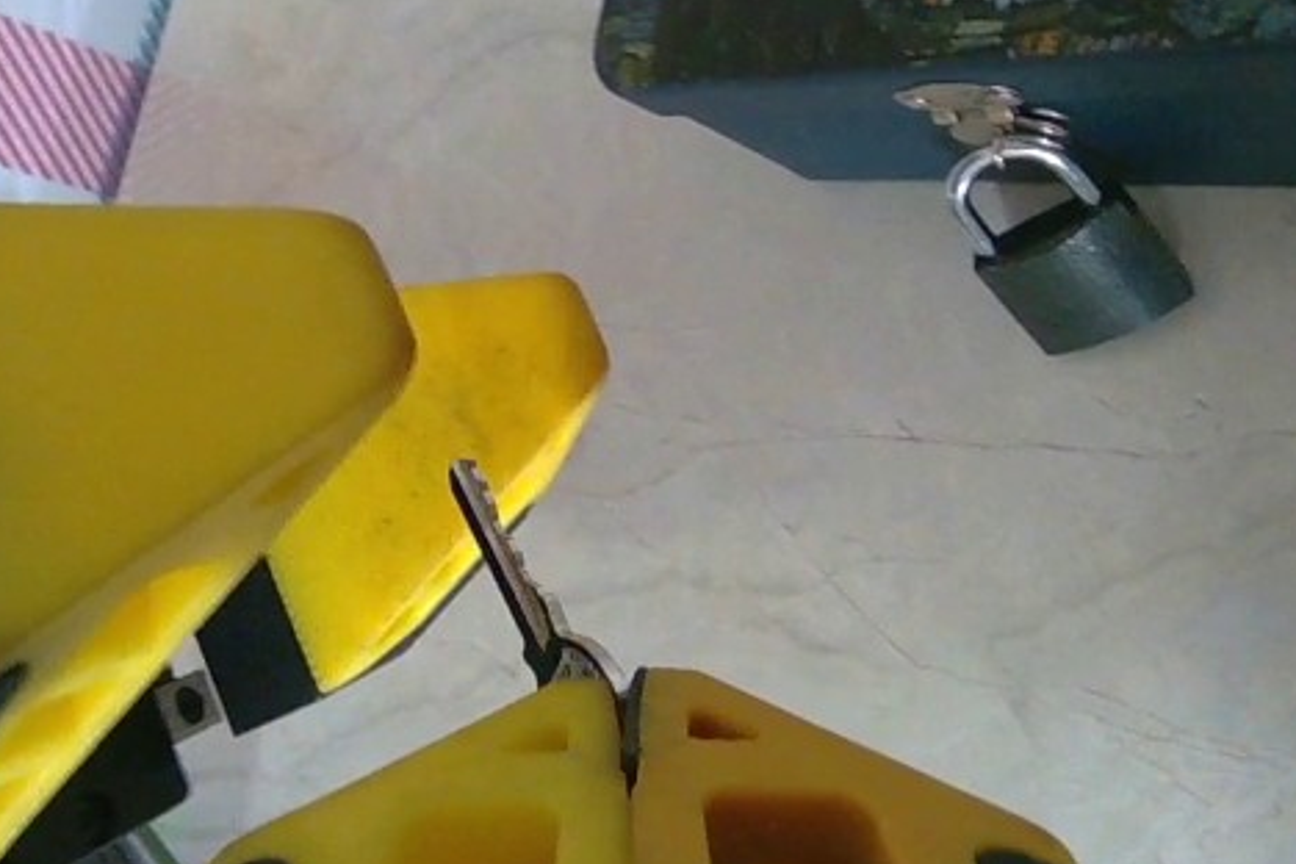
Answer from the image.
Q: If the key seen at <555, 652> and the padlock were swept rightward together in the camera's view, which of the padlock or the key seen at <555, 652> would be at the back, liable to be bumped from behind?
A: the key
Q: Imagine looking back at the camera from the far side of the scene. Would the key seen at <555, 652> be on your right or left compared to the padlock?
A: right
Q: Would the padlock take up less of the picture if it were relocated to the key seen at <555, 652>'s position?
A: no
Q: Would it be correct to say the padlock sits farther from the lens than the key seen at <555, 652>?
A: yes
Q: Calling sorted(objects, key=lambda o: o.y) on pixel coordinates with y pointing down, which is last, the padlock or the key seen at <555, 652>?
A: the key
